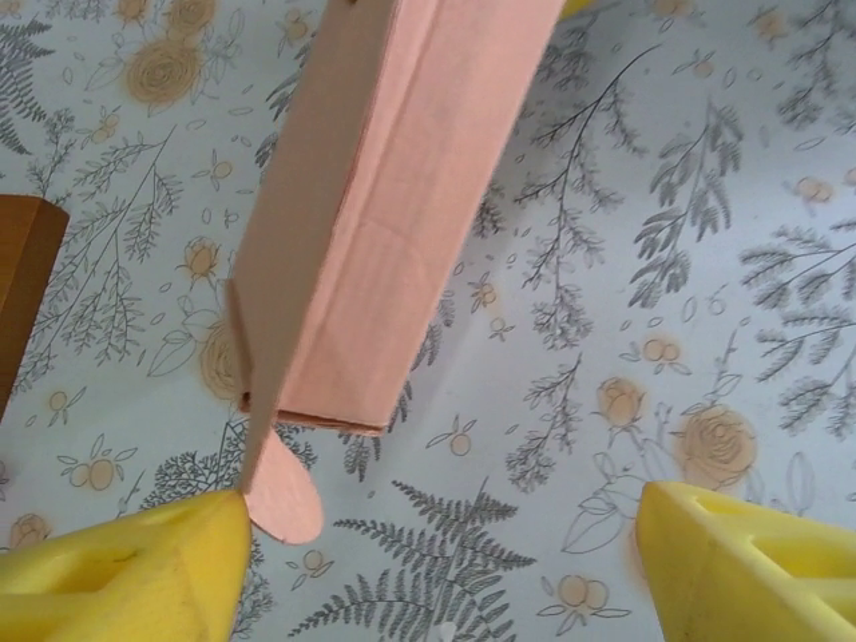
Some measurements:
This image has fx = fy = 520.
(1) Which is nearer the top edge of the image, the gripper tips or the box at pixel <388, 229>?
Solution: The box at pixel <388, 229> is closer to the top edge than the gripper tips.
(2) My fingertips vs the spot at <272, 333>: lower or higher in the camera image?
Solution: In the camera image, the fingertips appear lower than the spot at <272, 333>.
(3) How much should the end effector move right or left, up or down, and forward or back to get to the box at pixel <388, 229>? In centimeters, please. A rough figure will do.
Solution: You'd move 1 cm left, 4 cm up and 5 cm forward.
